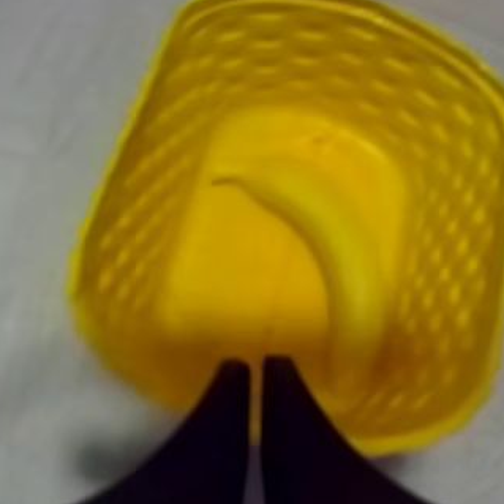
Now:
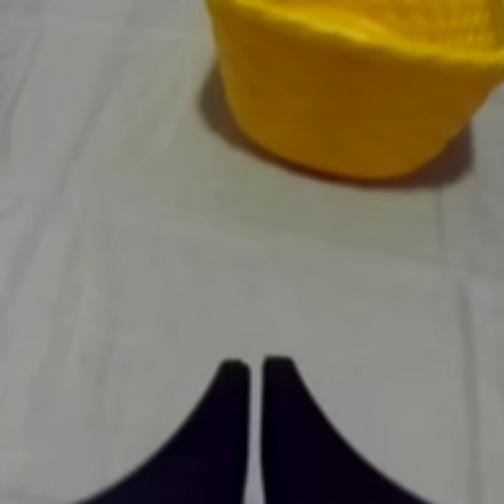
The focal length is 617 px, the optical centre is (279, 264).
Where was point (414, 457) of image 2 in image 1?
out of view
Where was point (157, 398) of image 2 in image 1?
out of view
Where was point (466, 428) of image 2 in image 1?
out of view
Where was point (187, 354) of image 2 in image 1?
out of view
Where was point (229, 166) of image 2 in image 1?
[137, 405]
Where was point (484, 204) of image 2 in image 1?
[419, 450]
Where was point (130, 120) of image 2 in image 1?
[35, 324]
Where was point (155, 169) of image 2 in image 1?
[59, 406]
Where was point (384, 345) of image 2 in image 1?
out of view
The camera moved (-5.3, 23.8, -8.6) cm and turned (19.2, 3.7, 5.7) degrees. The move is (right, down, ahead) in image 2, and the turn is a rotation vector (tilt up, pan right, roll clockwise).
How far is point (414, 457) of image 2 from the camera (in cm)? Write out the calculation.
In image 1: out of view, so can't triangulate
Depth by eye ≈ 26.1 cm
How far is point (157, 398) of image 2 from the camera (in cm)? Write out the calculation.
In image 1: out of view, so can't triangulate
Depth by eye ≈ 26.1 cm
